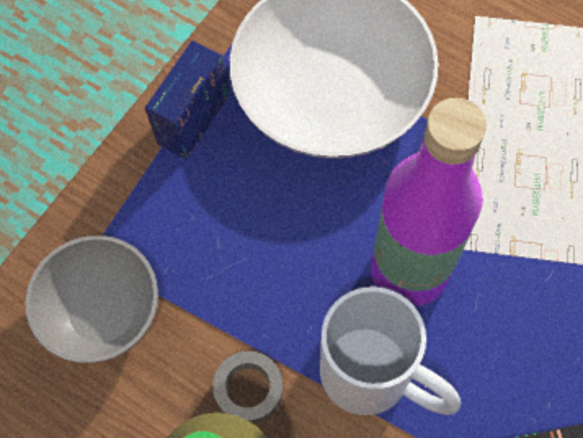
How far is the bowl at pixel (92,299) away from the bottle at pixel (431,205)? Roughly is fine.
Roughly 29 cm.
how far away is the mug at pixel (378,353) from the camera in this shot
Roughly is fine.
Roughly 64 cm.
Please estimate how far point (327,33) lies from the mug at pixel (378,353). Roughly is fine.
Roughly 27 cm.
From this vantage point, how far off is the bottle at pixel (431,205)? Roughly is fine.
Roughly 51 cm.
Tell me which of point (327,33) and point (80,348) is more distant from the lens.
Point (327,33).
